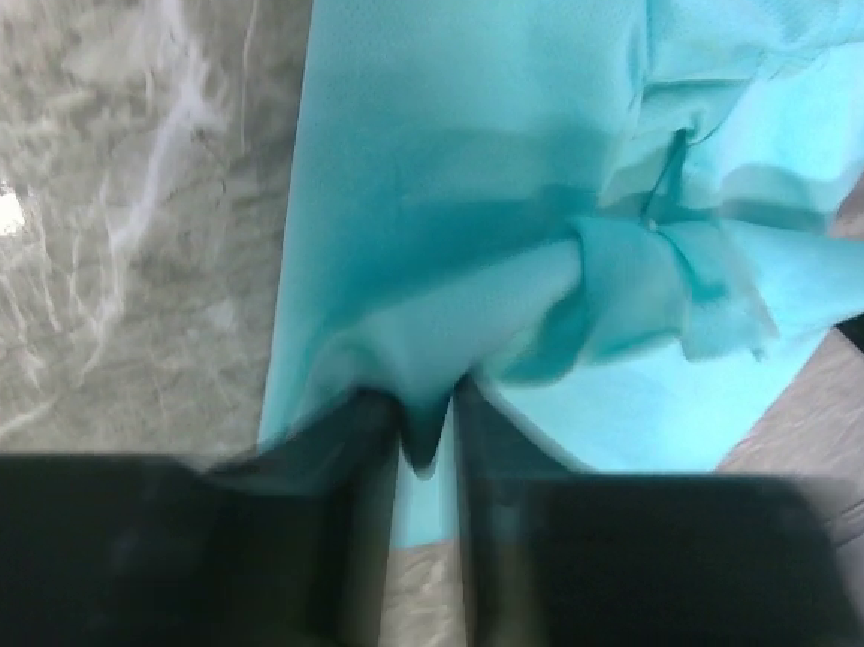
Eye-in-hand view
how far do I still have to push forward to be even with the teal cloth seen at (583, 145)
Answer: 5.9 cm.
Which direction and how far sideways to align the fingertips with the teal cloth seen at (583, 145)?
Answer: Right: 4.4 cm.
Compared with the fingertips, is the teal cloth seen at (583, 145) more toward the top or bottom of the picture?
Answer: Top.
